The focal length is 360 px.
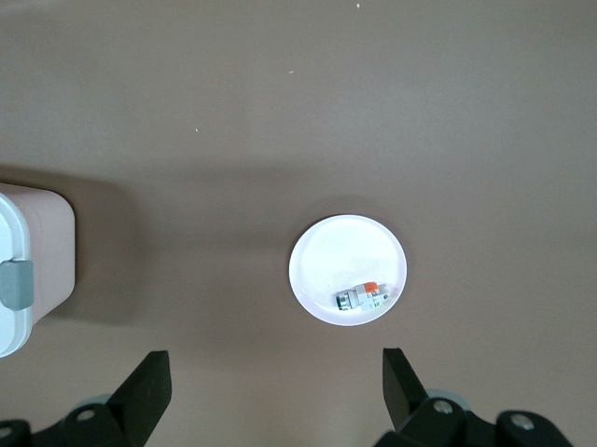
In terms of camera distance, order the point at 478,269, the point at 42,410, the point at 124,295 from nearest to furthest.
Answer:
the point at 478,269
the point at 124,295
the point at 42,410

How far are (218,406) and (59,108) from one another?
0.572m

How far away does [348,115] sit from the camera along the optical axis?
1.761 ft

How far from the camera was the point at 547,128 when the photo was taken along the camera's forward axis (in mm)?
525

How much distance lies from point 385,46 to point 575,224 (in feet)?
1.306

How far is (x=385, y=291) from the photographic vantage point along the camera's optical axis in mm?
576

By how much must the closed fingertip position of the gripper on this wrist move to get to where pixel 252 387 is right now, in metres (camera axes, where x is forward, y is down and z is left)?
(0.481, 0.233, 0.076)

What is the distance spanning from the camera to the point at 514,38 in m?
0.502

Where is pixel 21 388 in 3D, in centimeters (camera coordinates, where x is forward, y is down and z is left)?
(67.4, 30.9, 52.4)

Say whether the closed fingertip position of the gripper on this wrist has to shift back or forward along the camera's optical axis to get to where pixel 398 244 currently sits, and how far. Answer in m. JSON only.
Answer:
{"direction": "forward", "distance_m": 0.396}

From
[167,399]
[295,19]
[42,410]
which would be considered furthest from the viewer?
[42,410]

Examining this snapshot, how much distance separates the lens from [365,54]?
0.517 metres

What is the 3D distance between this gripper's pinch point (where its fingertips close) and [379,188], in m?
0.431

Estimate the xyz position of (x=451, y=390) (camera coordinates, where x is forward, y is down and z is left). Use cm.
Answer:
(62.4, 28.9, -26.2)

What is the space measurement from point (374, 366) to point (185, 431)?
14.86 inches

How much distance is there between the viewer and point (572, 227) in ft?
1.814

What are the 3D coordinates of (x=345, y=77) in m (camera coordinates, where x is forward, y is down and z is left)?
(0.526, -0.216, -0.066)

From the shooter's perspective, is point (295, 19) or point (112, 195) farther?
point (112, 195)

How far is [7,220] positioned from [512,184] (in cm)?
69.1

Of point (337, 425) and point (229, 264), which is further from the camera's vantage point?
point (337, 425)

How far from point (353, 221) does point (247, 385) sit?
352 mm

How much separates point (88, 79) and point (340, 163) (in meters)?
0.406

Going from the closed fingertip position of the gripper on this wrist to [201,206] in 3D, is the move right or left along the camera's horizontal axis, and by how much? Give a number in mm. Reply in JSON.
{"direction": "left", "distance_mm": 147}

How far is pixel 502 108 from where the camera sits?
523mm

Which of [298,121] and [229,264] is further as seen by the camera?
[229,264]

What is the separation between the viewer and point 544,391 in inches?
24.20

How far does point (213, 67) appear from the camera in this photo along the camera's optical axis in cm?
53.3
